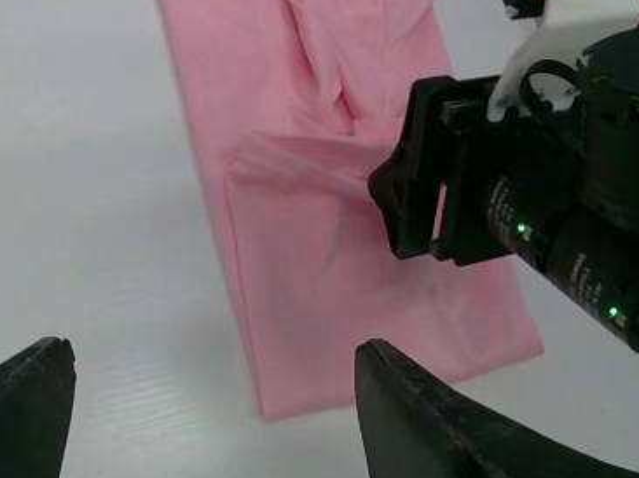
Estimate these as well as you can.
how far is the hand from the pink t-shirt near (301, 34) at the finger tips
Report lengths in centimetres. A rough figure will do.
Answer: Around 40 cm
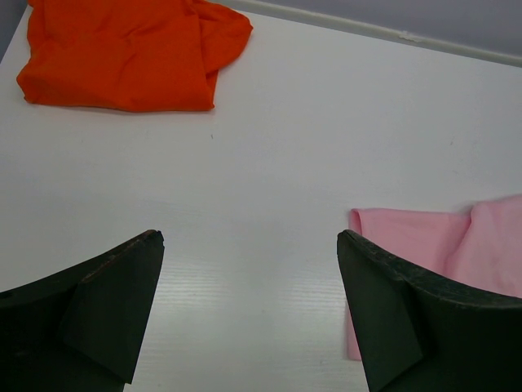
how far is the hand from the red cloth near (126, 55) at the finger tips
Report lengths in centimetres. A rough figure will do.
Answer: Around 37 cm
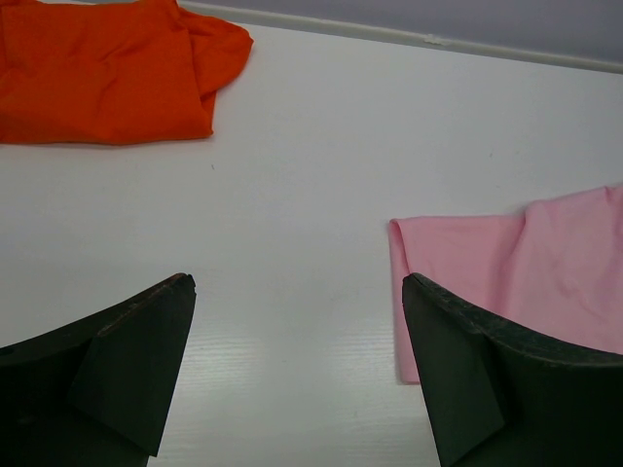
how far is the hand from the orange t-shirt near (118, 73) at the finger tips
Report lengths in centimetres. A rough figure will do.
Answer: Around 41 cm
